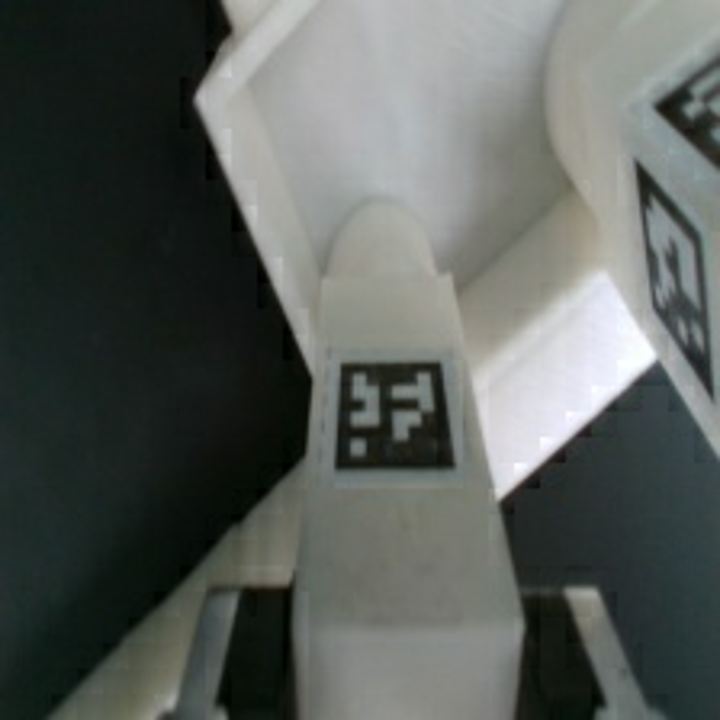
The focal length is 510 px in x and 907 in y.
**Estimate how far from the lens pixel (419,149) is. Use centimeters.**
14.1 cm

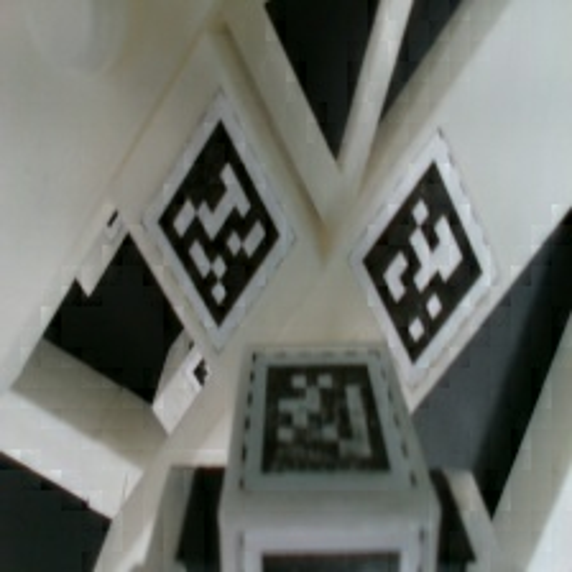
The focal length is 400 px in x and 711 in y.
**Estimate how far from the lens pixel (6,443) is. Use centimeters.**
18.2 cm

